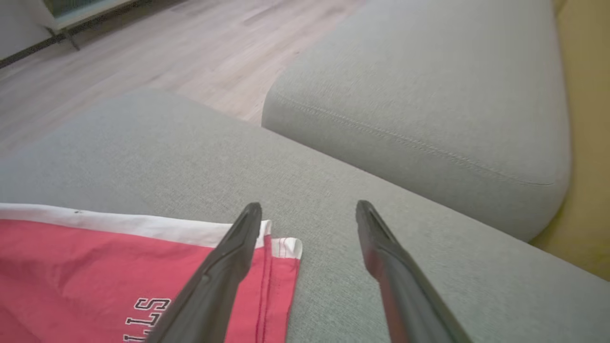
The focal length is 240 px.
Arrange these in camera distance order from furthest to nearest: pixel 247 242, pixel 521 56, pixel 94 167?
1. pixel 521 56
2. pixel 94 167
3. pixel 247 242

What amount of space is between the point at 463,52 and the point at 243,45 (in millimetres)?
1232

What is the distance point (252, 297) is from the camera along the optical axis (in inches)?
7.45

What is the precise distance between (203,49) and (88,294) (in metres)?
1.503

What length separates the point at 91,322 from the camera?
16.8cm

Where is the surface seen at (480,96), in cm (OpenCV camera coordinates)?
(30.1, -16.1, 39.3)

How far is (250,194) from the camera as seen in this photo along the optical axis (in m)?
0.267

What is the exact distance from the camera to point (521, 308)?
19.0 centimetres

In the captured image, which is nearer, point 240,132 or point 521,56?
point 240,132

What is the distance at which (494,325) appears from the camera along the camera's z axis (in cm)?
18.1

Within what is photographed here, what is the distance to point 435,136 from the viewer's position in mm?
365

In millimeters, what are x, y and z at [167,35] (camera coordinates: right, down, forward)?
(-889, -998, 1471)

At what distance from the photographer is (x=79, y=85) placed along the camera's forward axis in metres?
1.176

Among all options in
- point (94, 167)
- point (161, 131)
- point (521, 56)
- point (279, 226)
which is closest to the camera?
point (279, 226)

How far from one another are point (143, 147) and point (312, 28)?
4.833 ft

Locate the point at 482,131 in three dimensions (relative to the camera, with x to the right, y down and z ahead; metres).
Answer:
(0.274, -0.091, 0.356)

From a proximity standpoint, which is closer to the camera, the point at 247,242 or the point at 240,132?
the point at 247,242

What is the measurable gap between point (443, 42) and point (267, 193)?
517mm

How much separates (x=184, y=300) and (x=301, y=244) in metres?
0.167

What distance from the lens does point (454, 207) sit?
37.5cm

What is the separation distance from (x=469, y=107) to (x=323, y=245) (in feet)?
1.148

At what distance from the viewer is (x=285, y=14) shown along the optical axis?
5.238 ft

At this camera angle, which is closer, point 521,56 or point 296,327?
point 296,327
